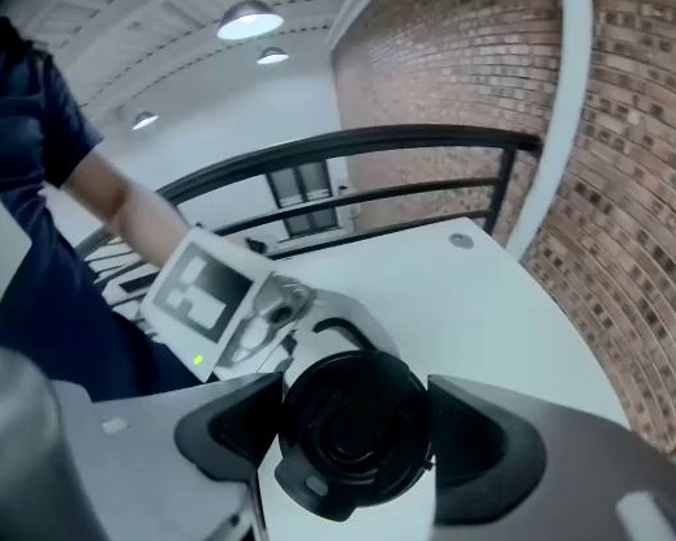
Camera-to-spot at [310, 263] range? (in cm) approximately 47.4 centimetres
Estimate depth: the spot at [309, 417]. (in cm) approximately 9.3 centimetres
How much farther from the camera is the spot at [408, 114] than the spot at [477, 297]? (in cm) approximately 121.4 centimetres
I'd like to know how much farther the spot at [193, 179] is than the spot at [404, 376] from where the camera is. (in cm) approximately 43.8 centimetres
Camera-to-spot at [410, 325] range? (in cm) approximately 31.5 centimetres
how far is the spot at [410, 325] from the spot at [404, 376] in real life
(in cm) approximately 23.7 centimetres
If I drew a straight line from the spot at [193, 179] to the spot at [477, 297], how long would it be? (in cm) approximately 84.1 centimetres
